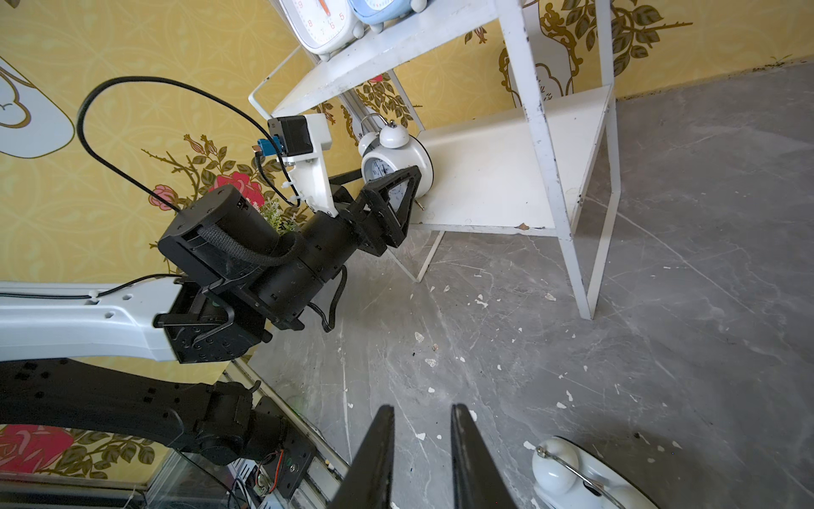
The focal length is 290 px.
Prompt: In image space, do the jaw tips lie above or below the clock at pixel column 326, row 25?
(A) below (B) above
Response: (A)

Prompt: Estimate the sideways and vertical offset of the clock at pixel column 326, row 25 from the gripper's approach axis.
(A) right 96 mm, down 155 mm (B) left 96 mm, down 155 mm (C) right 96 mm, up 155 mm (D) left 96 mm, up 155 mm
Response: (D)

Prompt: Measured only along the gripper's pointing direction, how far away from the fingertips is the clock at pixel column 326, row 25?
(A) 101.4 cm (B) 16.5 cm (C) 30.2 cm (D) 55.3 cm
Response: (C)

